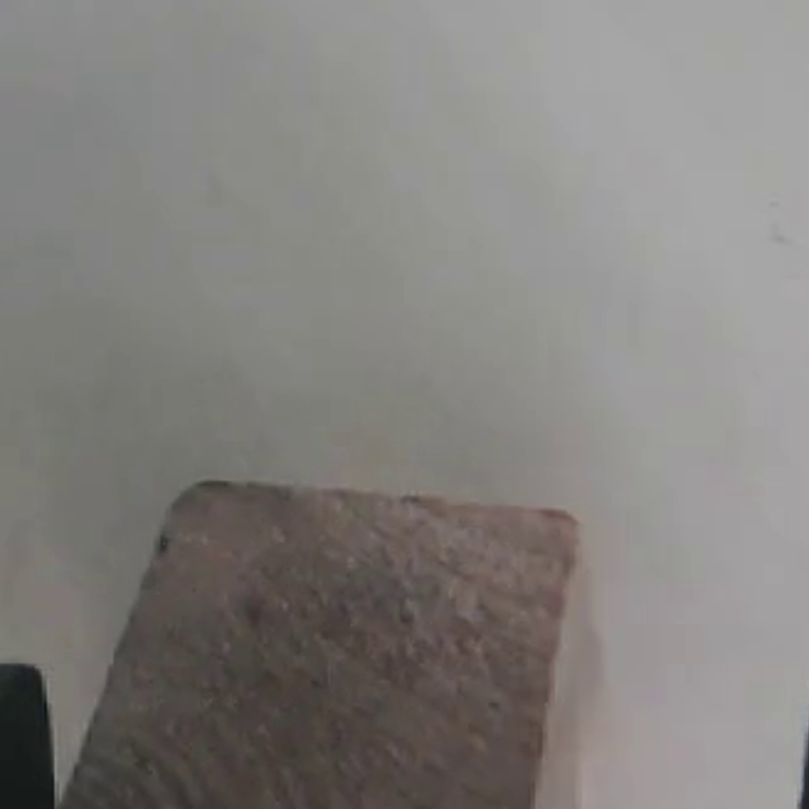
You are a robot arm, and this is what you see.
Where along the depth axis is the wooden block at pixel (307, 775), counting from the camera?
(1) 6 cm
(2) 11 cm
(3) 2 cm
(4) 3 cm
2
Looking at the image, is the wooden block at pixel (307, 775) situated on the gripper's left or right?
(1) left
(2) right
1
